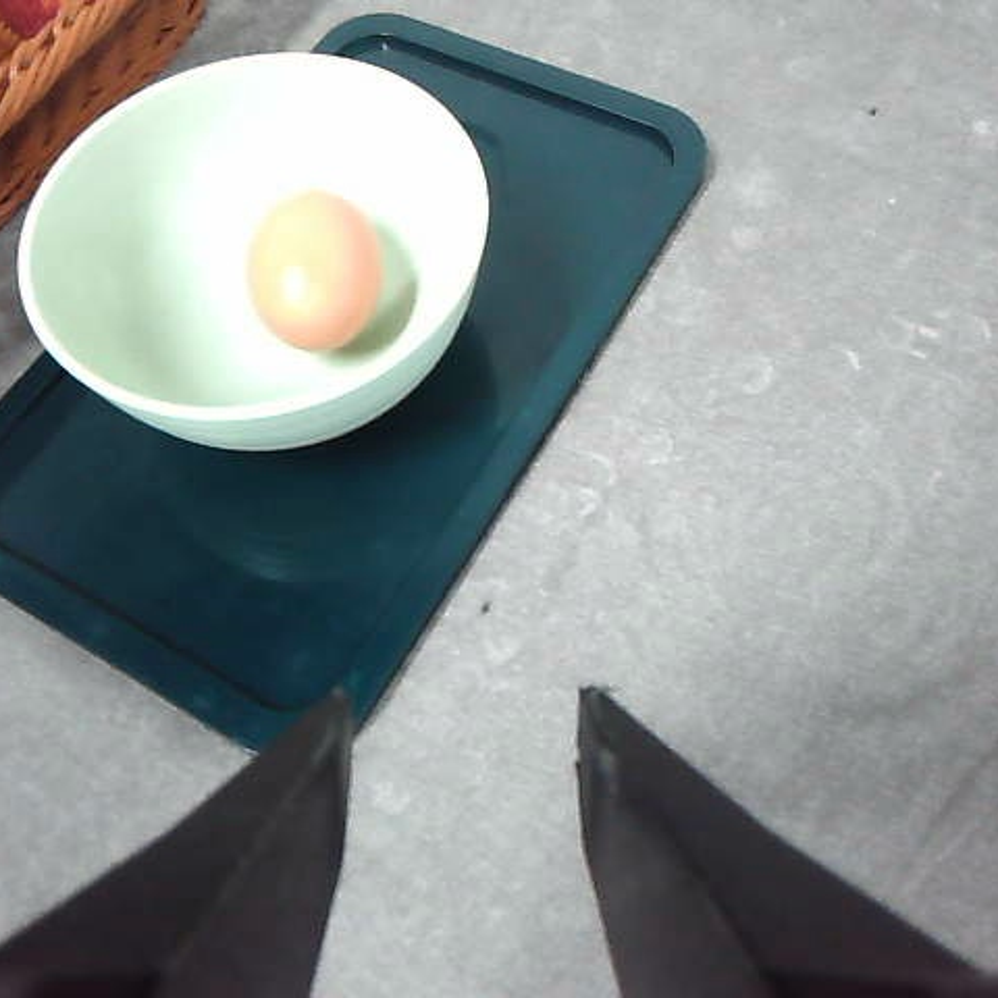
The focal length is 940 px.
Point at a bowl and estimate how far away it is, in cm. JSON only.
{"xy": [144, 217], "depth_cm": 29.6}
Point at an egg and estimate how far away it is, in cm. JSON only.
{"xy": [314, 254], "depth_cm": 27.8}
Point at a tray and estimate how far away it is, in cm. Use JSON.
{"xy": [250, 583], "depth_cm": 28.2}
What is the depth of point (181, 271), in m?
0.306
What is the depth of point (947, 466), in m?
0.286
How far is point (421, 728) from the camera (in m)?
0.264
